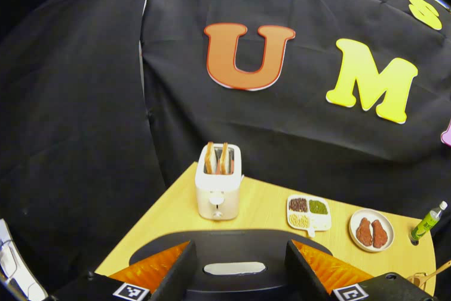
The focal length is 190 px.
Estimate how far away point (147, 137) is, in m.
0.79
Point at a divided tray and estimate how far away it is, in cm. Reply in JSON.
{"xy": [309, 213], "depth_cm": 60.1}
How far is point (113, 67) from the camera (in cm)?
48.5
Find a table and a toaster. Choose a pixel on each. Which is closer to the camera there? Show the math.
Table: at (267, 206), depth ~ 62.4 cm
Toaster: at (219, 188), depth ~ 45.3 cm
Comparison: 45.3 < 62.4
Answer: toaster
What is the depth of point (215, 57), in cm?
58.7
